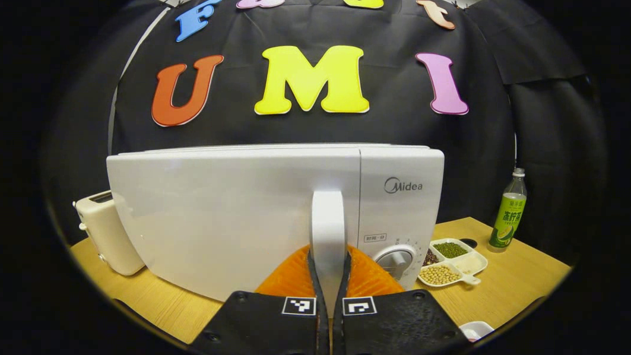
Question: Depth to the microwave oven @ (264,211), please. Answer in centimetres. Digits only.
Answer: 13.6

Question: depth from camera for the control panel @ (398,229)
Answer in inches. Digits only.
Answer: 5.4

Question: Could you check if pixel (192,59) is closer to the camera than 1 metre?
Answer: yes

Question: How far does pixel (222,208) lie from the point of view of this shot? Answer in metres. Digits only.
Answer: 0.136

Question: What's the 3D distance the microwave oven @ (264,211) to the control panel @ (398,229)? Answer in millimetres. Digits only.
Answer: 105

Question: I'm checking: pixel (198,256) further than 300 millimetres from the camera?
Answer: no

